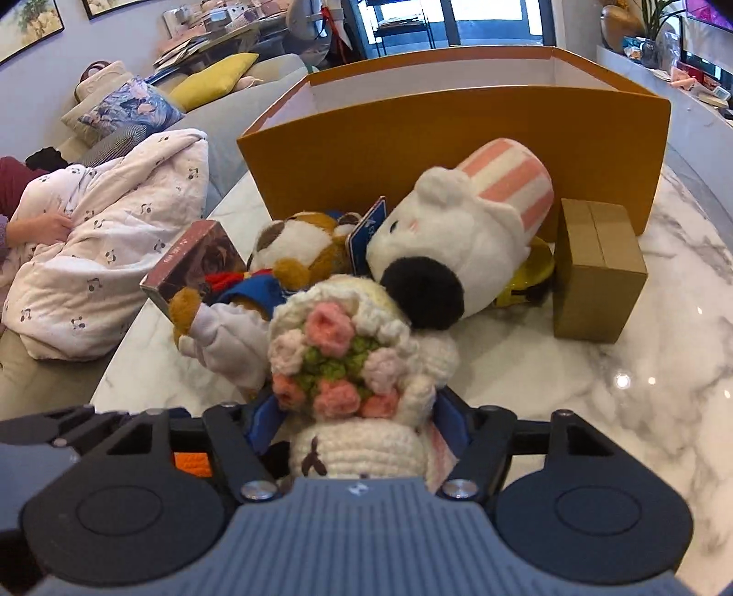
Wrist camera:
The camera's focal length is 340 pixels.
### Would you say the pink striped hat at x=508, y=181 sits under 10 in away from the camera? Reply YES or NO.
YES

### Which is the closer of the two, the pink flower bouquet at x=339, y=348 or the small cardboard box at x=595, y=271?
pink flower bouquet

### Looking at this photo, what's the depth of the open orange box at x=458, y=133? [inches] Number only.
7

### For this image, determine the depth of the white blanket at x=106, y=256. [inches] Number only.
22

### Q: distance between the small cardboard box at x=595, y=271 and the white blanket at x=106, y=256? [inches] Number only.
31

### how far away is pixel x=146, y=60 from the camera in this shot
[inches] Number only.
51

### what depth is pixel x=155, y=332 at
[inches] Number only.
11

